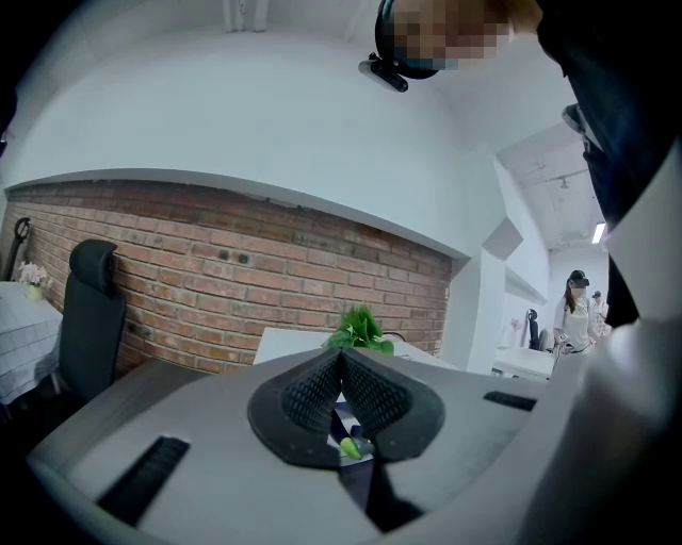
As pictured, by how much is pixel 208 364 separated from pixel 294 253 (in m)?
0.522

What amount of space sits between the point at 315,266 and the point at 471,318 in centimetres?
83.0

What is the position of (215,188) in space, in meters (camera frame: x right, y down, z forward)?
(-0.464, -0.302, 0.468)

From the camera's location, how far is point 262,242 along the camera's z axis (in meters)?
0.532

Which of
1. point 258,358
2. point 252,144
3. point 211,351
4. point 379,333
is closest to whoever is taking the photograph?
point 258,358

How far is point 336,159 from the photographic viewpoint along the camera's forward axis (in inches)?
19.46

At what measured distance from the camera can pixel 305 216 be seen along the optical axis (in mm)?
586

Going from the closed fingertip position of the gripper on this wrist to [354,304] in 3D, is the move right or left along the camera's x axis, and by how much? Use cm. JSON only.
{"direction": "right", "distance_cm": 4.5}

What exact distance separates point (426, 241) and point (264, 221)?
2.204 feet

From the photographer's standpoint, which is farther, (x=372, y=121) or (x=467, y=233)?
(x=467, y=233)

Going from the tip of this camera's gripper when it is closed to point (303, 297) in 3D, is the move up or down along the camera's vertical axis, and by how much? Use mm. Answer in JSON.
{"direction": "down", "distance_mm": 46}

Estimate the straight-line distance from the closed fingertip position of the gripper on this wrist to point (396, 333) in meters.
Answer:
0.692

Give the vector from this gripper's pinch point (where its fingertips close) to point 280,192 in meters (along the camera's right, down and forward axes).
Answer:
(-0.197, -0.298, 0.346)

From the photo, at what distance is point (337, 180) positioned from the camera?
491 millimetres

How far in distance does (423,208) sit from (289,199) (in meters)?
0.543

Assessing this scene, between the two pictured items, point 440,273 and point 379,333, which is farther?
point 440,273

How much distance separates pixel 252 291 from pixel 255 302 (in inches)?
1.66

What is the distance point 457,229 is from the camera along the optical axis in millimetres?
709

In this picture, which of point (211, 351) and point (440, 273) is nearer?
point (211, 351)

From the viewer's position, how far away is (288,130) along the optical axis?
44.0 cm

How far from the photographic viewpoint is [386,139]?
582mm

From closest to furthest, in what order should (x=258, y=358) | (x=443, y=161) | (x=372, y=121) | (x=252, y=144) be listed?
1. (x=258, y=358)
2. (x=252, y=144)
3. (x=372, y=121)
4. (x=443, y=161)

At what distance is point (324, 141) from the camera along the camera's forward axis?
0.483 meters

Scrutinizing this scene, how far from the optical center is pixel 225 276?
484 mm

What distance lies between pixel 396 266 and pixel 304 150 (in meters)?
0.604

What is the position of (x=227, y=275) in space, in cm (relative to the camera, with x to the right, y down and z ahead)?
(-39.2, 1.7, 48.6)

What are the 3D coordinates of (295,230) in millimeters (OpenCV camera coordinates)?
(-169, -148, 572)
